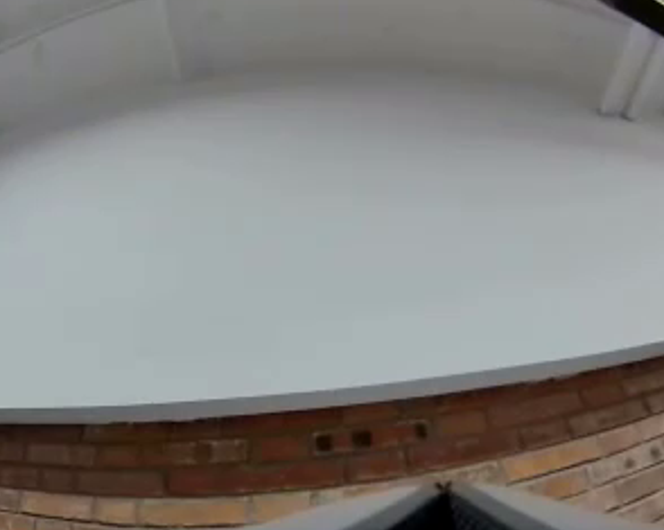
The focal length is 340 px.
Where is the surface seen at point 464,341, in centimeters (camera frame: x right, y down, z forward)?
(23.7, 13.8, 56.9)

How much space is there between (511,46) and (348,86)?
901 mm

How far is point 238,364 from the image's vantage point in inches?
23.31

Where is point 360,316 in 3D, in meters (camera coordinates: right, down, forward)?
(0.051, 0.096, 0.631)

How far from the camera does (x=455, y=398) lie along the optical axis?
2.070ft

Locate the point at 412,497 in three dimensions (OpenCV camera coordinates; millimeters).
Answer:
(21, 70, 85)

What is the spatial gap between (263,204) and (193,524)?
2.392 feet

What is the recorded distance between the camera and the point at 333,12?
148.5 centimetres

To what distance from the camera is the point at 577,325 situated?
558mm

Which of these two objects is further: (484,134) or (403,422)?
(484,134)

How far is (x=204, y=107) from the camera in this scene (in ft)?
4.588

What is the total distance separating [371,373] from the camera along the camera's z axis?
0.550 metres

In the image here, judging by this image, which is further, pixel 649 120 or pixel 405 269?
pixel 649 120

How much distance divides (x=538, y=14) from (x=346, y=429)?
2.016 metres

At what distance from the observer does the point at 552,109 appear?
1310mm

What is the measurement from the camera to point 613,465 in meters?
0.459

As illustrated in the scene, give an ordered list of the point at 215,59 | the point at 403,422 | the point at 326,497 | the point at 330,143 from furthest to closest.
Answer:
the point at 215,59
the point at 330,143
the point at 403,422
the point at 326,497

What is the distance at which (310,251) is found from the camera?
763 millimetres

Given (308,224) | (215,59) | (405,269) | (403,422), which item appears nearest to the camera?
(403,422)

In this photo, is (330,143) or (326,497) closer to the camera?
(326,497)

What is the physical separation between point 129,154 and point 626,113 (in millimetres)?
2267

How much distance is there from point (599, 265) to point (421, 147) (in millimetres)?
645

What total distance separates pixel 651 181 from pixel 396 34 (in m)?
1.339
